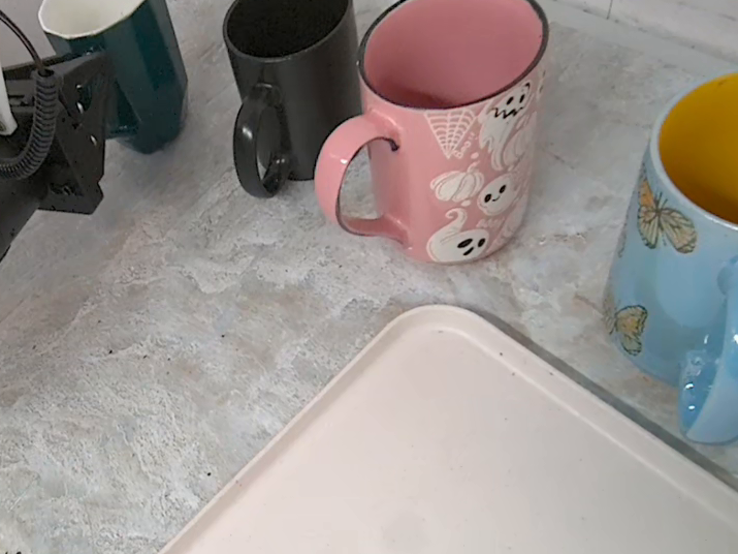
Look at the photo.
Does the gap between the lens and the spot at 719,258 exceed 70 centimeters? No.
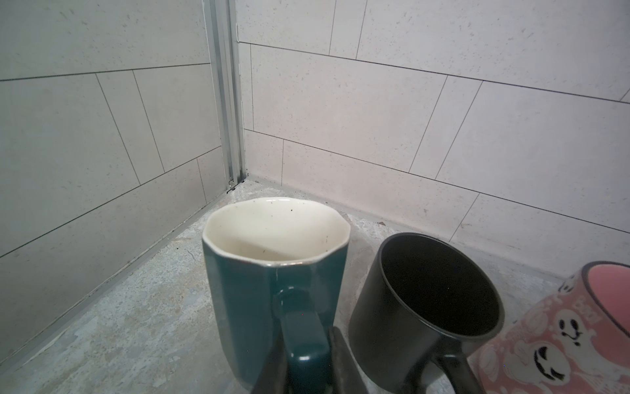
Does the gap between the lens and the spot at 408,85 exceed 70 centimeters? No.
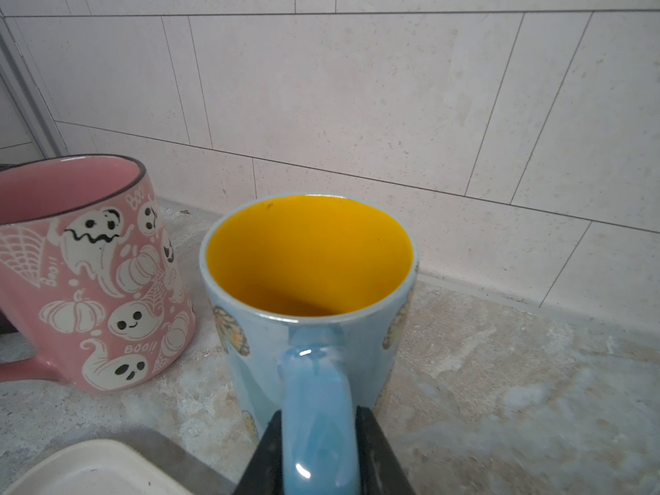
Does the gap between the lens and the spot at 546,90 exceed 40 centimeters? No.
